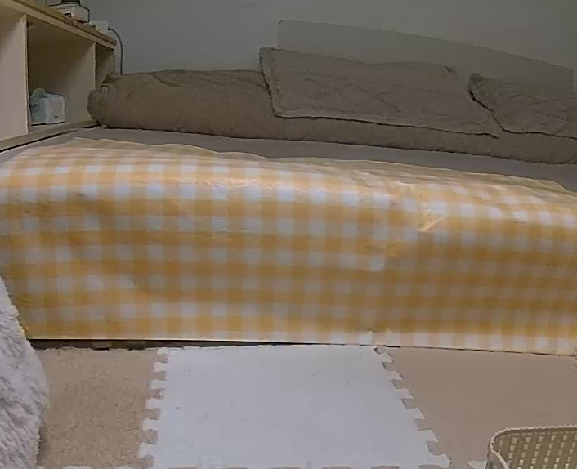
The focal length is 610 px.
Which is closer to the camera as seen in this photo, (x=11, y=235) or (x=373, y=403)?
(x=373, y=403)

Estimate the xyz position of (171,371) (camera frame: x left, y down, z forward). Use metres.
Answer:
(0.140, 0.162, 0.707)

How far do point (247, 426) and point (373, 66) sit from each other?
1.707 m

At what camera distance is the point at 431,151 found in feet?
6.088

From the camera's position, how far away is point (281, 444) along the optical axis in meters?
0.558

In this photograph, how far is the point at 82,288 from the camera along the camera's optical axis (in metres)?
0.741

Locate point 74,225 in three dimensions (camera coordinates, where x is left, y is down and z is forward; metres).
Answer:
(0.260, -0.018, 0.723)

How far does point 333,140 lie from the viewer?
182.4cm

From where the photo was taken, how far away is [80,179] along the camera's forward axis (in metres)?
0.721

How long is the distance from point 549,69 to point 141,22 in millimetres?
1530

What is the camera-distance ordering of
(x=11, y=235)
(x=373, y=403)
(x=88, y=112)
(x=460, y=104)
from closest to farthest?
(x=373, y=403) → (x=11, y=235) → (x=88, y=112) → (x=460, y=104)

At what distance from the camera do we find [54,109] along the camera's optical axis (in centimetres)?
154.1

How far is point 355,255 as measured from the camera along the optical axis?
0.761m

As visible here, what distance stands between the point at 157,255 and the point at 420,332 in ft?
1.200

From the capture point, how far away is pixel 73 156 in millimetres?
784

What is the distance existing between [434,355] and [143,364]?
15.12 inches

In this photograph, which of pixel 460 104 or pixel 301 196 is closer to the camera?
pixel 301 196

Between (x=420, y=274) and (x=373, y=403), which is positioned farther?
(x=420, y=274)

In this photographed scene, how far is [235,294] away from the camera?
0.769m

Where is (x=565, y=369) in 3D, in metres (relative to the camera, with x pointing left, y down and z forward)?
(-0.393, 0.165, 0.783)

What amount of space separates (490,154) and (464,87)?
39.0 cm

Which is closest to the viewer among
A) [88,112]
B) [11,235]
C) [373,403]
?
[373,403]

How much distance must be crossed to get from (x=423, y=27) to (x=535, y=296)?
5.278 feet
